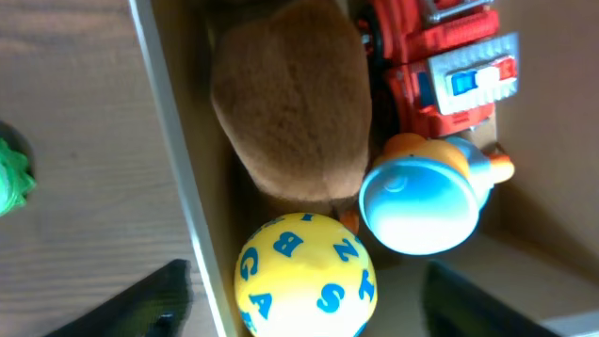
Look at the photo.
**Please tell me the depth of the surface at 298,79 as seen from the camera. Answer in m.**
0.119 m

**How long would a straight line from the surface at 527,109 to the surface at 298,79 be? Answer in m.**
0.148 m

**which is nearer, the surface at 164,194 or the surface at 527,109**
the surface at 527,109

**Tell me how far into the scene the surface at 451,259 sits, measured from the camera. Answer in m.**
0.199 m

